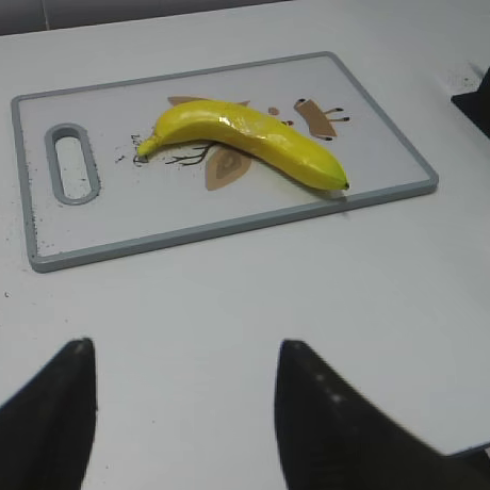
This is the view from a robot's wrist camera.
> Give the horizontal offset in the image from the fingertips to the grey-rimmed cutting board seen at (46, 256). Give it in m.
0.110 meters left
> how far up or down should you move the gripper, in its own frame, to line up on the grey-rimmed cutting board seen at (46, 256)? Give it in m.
0.087 meters down
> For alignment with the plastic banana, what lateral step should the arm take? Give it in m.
0.061 meters right
